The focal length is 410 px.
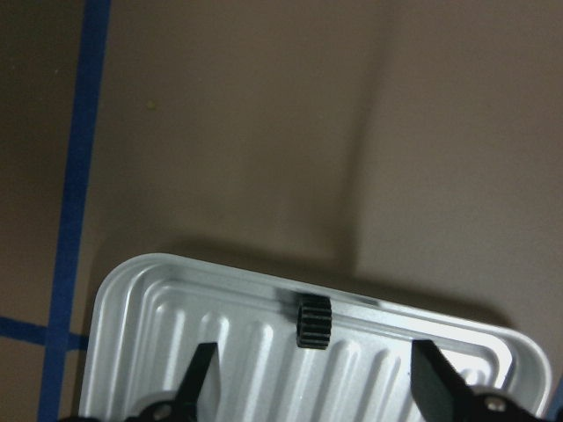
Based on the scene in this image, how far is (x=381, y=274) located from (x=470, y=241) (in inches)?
1.61

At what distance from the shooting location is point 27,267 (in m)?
0.18

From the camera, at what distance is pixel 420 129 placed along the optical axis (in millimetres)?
168

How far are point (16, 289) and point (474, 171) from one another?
20.7 cm

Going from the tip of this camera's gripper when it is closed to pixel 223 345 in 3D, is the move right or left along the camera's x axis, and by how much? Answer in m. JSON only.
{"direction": "left", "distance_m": 0.039}

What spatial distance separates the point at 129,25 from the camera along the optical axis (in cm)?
16.0

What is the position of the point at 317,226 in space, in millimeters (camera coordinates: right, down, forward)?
(15, 7, 177)

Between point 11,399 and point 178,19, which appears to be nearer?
point 178,19

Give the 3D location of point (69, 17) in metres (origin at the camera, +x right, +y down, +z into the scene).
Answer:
(-0.084, -0.076, 0.159)

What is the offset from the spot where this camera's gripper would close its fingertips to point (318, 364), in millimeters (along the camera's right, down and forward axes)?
(5, 13, 28)

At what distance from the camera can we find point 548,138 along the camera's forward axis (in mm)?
169

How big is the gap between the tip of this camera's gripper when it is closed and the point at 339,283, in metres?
0.04

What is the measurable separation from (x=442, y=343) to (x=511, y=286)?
40mm

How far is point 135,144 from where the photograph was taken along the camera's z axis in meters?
0.17

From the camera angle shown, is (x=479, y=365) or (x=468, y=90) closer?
(x=468, y=90)

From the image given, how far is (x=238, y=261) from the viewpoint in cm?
18.0

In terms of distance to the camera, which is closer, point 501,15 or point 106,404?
point 501,15

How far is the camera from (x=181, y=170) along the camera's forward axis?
0.17 m

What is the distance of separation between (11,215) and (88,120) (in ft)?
0.18

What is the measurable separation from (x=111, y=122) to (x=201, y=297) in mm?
83

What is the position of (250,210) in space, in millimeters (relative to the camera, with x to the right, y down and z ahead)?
(-14, 0, 175)

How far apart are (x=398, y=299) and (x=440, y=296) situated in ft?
0.06

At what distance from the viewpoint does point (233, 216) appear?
176 millimetres

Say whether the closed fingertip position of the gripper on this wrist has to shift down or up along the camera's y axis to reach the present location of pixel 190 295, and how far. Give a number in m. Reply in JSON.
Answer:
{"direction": "up", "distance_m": 0.020}

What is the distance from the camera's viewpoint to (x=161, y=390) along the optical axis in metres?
0.19
